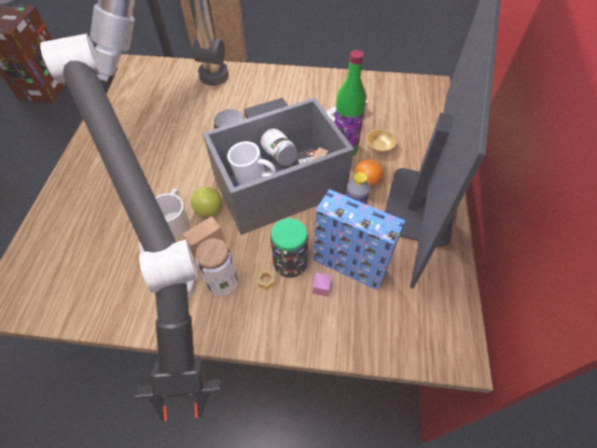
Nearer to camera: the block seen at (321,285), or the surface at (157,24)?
block seen at (321,285)
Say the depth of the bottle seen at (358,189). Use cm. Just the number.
98.3
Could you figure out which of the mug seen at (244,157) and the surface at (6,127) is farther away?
surface at (6,127)
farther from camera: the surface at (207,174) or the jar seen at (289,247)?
surface at (207,174)
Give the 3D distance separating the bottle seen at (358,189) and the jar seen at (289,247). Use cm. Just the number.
25.3
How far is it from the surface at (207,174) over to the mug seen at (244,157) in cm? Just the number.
19.6
